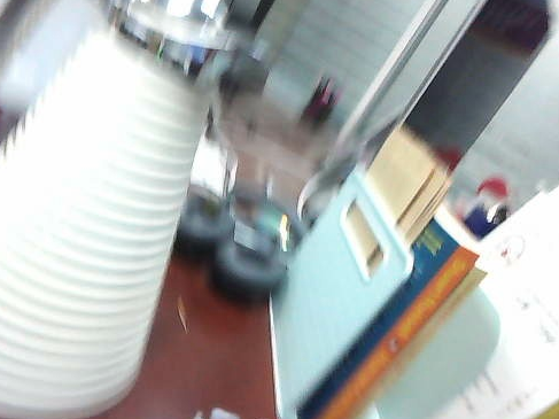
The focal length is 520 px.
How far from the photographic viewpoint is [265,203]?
28.41 inches

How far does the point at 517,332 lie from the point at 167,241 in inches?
11.81

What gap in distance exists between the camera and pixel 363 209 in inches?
19.77

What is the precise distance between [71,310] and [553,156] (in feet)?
5.122

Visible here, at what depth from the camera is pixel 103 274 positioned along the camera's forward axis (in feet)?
1.019

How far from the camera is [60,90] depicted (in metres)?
0.290

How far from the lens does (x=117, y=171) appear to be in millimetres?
291

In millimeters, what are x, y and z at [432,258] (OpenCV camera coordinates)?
(110, 36, 382)

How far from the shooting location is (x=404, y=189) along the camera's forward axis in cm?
45.5

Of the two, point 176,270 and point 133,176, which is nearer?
point 133,176

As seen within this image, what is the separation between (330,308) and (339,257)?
0.180 feet

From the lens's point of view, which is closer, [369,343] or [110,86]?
[110,86]

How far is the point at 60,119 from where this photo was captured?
11.29 inches

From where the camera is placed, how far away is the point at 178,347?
0.452m

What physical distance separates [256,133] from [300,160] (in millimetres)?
117

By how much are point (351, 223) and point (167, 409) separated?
9.60 inches

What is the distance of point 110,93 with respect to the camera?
28.0 centimetres

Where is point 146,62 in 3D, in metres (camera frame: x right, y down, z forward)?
(-0.070, -0.077, 0.276)

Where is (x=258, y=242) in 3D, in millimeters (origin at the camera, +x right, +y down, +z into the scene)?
(-24, 39, 609)

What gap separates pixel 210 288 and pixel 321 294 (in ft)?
0.441
